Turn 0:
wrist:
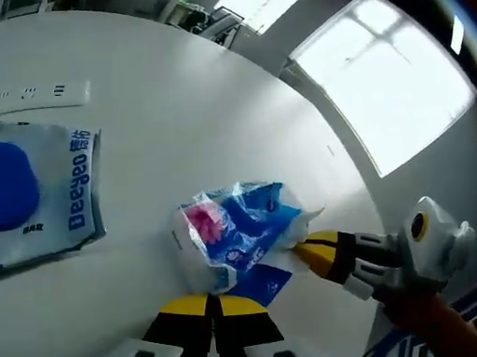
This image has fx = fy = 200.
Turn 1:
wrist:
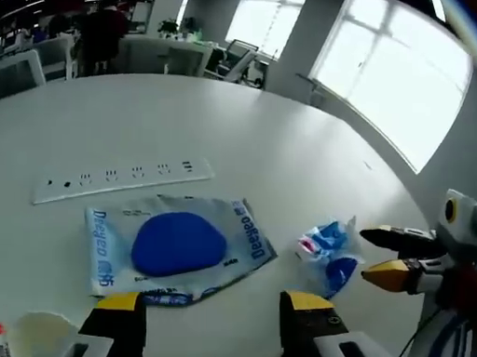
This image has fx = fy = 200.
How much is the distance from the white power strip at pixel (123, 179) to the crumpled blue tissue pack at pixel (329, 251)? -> 32.2 centimeters
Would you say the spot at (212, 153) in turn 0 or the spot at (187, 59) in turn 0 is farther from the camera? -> The spot at (187, 59) in turn 0
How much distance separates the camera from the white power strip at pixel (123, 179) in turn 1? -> 25.3 centimeters
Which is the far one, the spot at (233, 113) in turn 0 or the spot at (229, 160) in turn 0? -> The spot at (233, 113) in turn 0
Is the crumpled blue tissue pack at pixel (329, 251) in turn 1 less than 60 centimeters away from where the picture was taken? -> Yes
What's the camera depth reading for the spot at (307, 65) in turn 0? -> 201.0 centimeters
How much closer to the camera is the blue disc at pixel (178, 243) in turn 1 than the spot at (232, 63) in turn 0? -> 29.5 centimeters
